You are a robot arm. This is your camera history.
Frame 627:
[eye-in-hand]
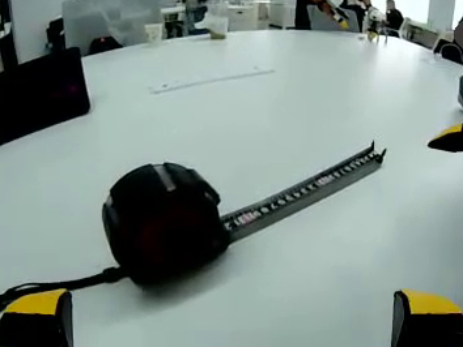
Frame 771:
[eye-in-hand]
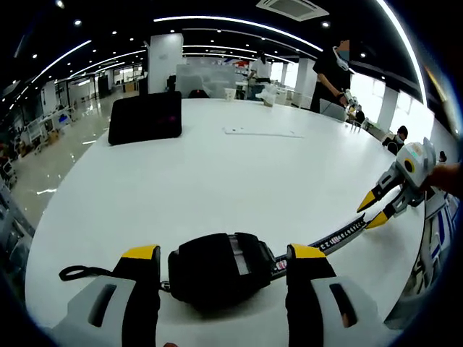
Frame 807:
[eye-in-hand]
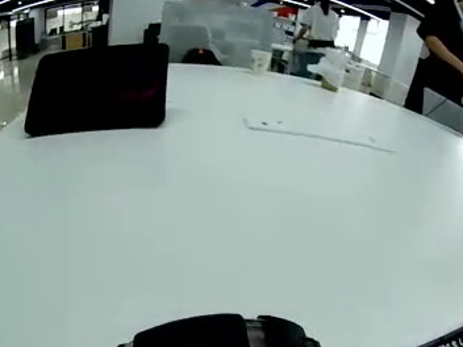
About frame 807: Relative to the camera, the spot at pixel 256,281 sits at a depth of 188 millimetres.
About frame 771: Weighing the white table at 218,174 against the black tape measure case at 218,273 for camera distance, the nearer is the black tape measure case.
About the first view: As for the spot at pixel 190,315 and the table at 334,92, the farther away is the table at 334,92.
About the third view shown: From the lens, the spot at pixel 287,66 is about 2932 millimetres away.
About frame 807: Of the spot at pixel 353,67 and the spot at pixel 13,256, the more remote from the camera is the spot at pixel 353,67.
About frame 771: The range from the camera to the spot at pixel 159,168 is 287 millimetres.
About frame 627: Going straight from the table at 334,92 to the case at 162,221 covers 493 millimetres.
